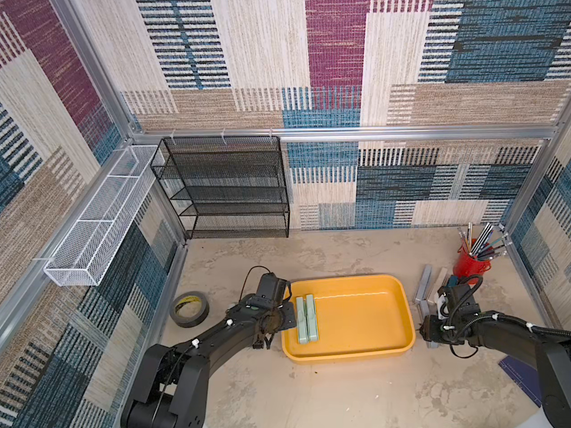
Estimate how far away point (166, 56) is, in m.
0.81
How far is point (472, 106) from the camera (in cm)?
92.2
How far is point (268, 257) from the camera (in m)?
1.17
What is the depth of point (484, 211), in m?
1.22
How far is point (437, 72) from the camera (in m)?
0.85
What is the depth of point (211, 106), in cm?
90.7
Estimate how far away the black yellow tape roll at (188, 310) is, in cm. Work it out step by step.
Actual size ≈ 11.5 cm
Endpoints: (169, 310), (208, 310)
Apparent size = 208 - 169 = 39 px
Focal length ≈ 340 px
Depth = focal length * actual size / apparent size = 340 * 11.5 / 39 = 100.3 cm
